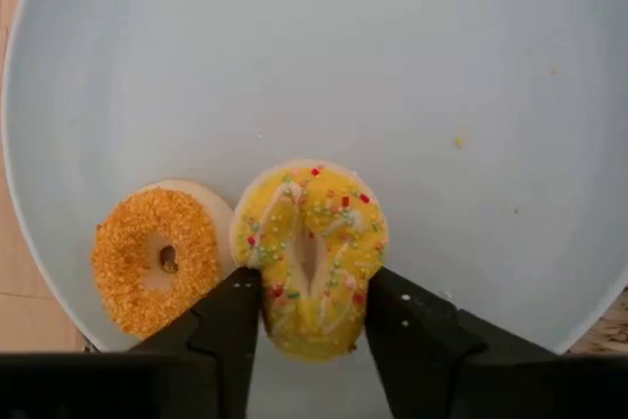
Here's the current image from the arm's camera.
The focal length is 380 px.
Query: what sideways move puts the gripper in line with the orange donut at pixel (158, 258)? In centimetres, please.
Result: left: 4.4cm
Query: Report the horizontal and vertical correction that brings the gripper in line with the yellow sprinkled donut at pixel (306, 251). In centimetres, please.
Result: left: 0.2cm, up: 1.3cm
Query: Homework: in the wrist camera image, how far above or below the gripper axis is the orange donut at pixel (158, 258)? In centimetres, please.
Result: up: 0.5cm
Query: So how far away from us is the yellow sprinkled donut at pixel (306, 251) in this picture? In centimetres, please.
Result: 9.6cm
